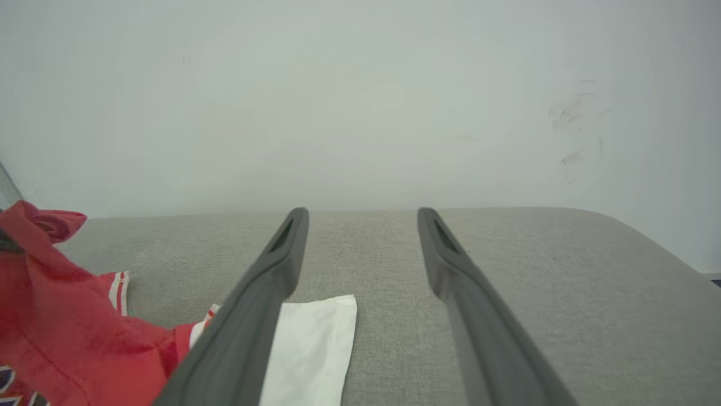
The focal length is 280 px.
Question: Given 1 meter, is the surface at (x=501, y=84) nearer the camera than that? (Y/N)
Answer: Y.

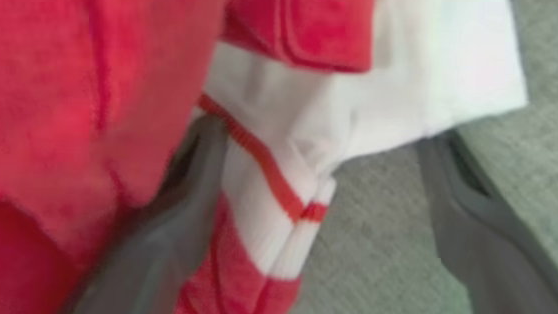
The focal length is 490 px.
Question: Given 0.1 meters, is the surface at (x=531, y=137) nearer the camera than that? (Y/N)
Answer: Y.

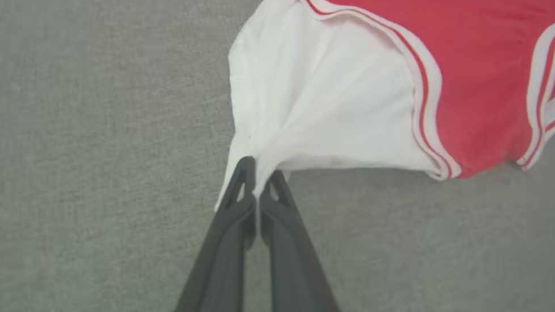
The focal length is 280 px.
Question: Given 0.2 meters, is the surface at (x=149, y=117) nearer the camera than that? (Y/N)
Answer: Y.

